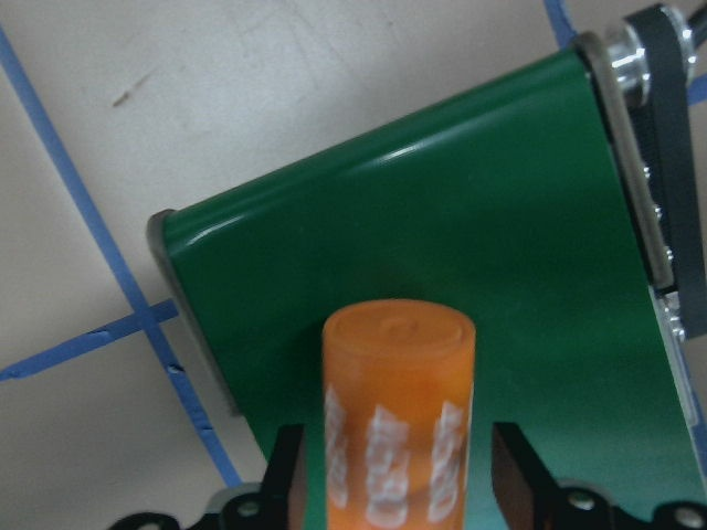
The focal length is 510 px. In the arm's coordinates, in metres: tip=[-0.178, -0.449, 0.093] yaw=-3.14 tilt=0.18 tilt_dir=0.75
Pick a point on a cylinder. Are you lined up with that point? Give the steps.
Cylinder: at (399, 356)
Where the gripper would land: (396, 450)
Gap right in the picture ≈ 0.002 m
Gap up in the picture ≈ 0.040 m
Picture right, in the arm's axes = (cos(yaw), sin(yaw)) = (cos(-3.14), sin(-3.14)) = (-1.000, -0.002)
Picture up, in the arm's axes = (-sin(yaw), cos(yaw)) = (0.002, -1.000)
Move = gap right · picture right + gap up · picture up = 0.002 · (-1.000, -0.002) + 0.040 · (0.002, -1.000) = (-0.002, -0.040) m
Goal = tip + move = (-0.178, -0.449) + (-0.002, -0.040) = (-0.180, -0.489) m
Length of the move = √((-0.002)² + (-0.040)²) = 0.040 m
Lined up (within 0.02 m)? 0.040 ≥ 0.02, so no
